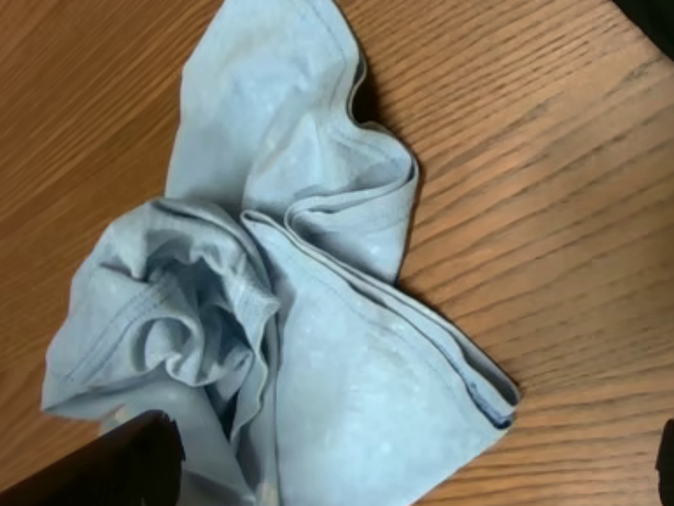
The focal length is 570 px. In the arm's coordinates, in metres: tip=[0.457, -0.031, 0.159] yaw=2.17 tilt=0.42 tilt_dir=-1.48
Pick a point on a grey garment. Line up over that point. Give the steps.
Grey garment: at (242, 326)
Going straight down, the gripper lands at: (561, 235)
Offset right in the picture: about -0.152 m
Offset up in the picture: about -0.055 m
Picture right, in the arm's axes = (cos(yaw), sin(yaw)) = (cos(2.17), sin(2.17)) = (-0.564, 0.826)
Picture up, in the arm's axes = (-sin(yaw), cos(yaw)) = (-0.826, -0.564)
Move = offset right * picture right + offset up * picture up = -0.152 * (-0.564, 0.826) + (-0.055) * (-0.826, -0.564) = (0.131, -0.095) m
New position = tip + move = (0.457, -0.031) + (0.131, -0.095) = (0.588, -0.126) m
Distance to move = sqrt(0.131^2 + (-0.095)^2) = 0.162 m
Lined up before the move (within 0.02 m)? 0.162 >= 0.02, so no
